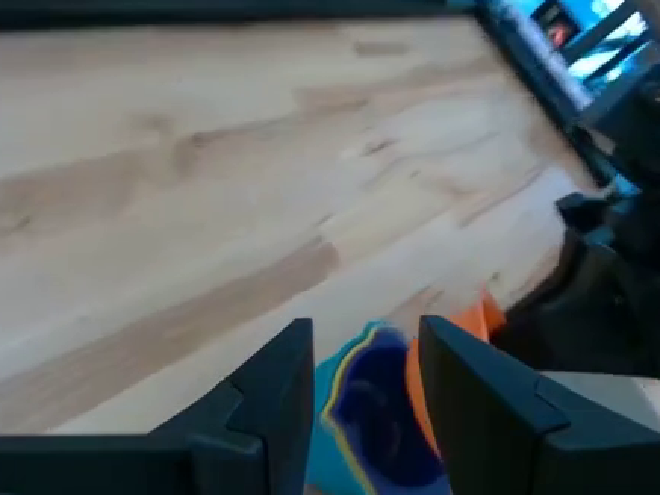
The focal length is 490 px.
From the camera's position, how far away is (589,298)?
206mm

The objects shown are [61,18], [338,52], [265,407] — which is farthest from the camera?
[338,52]

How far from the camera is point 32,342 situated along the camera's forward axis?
0.228m

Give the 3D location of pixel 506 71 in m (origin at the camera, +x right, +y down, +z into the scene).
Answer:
(0.244, -0.243, 0.683)

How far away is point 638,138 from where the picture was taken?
0.187 m

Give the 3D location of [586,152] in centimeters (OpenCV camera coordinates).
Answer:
(35.0, -13.0, 67.3)

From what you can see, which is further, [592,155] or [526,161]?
[592,155]

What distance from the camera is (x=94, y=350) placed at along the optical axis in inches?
9.50

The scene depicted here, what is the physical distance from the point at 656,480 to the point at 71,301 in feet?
0.852

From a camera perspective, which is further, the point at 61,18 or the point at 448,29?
the point at 448,29

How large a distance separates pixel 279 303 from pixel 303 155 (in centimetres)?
13.3

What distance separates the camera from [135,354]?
0.823ft

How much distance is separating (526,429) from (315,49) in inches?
17.98

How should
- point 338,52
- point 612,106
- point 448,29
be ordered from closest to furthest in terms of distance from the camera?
1. point 612,106
2. point 338,52
3. point 448,29

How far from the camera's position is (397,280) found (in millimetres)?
380

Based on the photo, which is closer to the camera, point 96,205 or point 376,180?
point 96,205

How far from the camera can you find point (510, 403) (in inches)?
2.60

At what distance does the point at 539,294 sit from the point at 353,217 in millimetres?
183

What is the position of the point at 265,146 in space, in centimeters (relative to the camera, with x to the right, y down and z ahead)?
(-4.9, -7.7, 37.1)

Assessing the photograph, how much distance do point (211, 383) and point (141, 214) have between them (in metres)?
0.108

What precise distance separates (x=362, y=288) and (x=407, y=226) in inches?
3.44

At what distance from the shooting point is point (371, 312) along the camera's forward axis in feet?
1.149

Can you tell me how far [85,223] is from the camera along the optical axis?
269mm
